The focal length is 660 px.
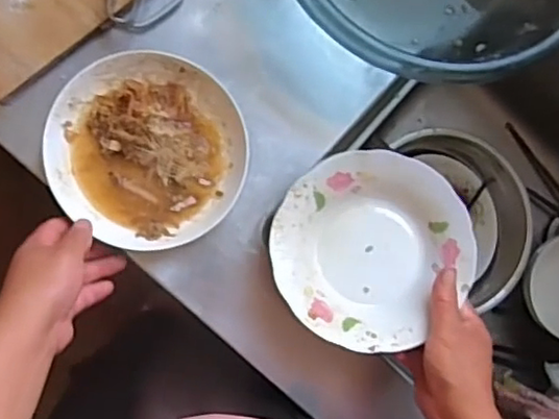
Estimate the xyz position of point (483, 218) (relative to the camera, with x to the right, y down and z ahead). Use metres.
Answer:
(0.270, 0.012, 0.868)

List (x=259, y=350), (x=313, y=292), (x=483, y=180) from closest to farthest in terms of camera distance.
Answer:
(x=313, y=292) < (x=259, y=350) < (x=483, y=180)

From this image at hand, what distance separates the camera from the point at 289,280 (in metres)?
0.575

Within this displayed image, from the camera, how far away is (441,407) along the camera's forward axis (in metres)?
0.518

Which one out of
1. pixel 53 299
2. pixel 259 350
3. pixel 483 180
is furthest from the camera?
pixel 483 180

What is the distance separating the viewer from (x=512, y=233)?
0.843m

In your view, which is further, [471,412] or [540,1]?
[540,1]

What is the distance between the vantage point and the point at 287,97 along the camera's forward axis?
63.7cm

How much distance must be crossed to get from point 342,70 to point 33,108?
0.949ft

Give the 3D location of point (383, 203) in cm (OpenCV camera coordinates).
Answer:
(9.6, -0.5, 60.6)

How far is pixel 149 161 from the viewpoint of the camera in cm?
58.9

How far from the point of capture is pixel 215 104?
1.996 ft

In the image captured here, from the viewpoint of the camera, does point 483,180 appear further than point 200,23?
Yes

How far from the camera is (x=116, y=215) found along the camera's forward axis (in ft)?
1.939

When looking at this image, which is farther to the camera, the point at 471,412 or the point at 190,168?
the point at 190,168

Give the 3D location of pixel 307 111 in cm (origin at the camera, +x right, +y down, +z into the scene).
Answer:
(2.7, -9.6, 64.1)

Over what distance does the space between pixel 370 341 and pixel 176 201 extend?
0.212 metres

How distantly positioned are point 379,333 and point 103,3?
0.378 m

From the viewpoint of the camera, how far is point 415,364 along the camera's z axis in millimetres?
569

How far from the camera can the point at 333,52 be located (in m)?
0.644

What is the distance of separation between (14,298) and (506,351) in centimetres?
66.9

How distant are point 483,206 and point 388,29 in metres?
0.322

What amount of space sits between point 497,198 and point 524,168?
0.323 feet
